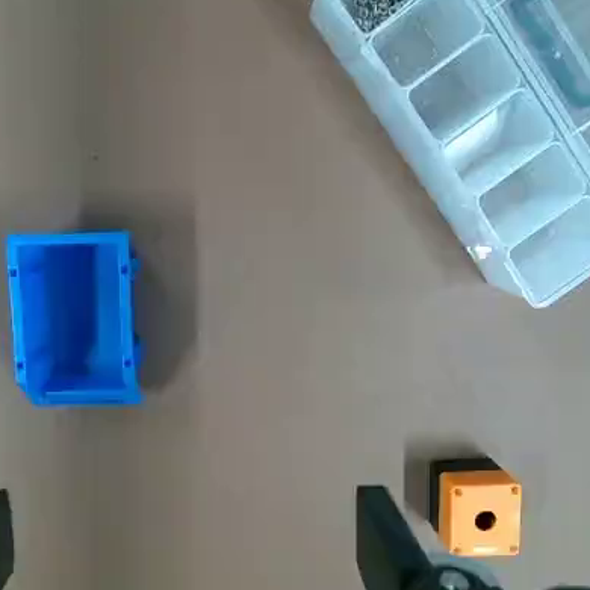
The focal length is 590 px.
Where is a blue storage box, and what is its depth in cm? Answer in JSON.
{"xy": [70, 282], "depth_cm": 61.8}
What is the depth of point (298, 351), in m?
0.629
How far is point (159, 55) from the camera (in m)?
0.589
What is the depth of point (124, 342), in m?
0.551
